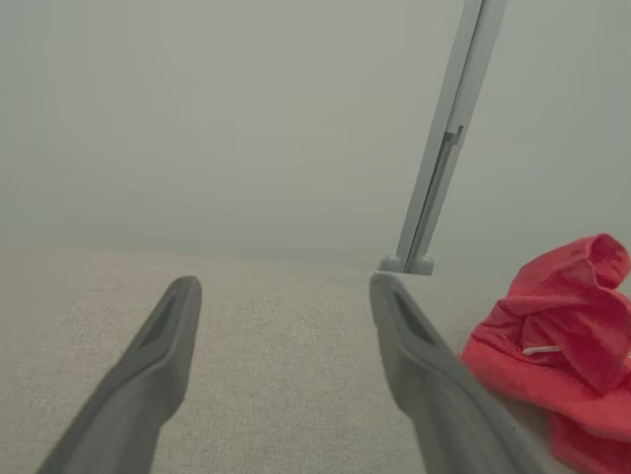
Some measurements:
Prompt: How much farther away does the spot at pixel (110, 69) sit than the spot at pixel (229, 304)?
Response: Around 27.9 cm.

Prompt: How much farther away does the spot at pixel (32, 327) sit than the spot at pixel (210, 471)?
Response: Around 8.2 cm.

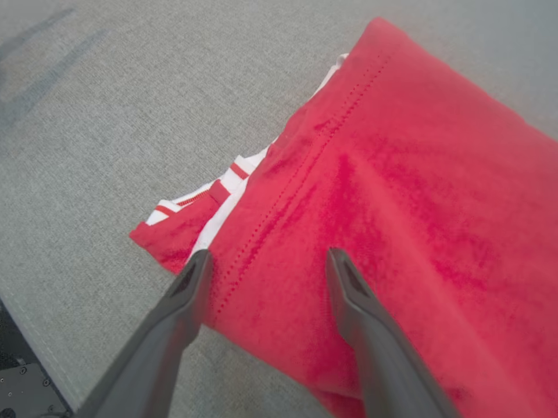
Prompt: How much farther away does the spot at pixel (124, 237) sit than the spot at pixel (186, 315)?
Response: Around 6.2 cm.

Prompt: How much farther away does the spot at pixel (518, 112) sit than the spot at pixel (249, 367)?
Response: Around 6.0 cm.

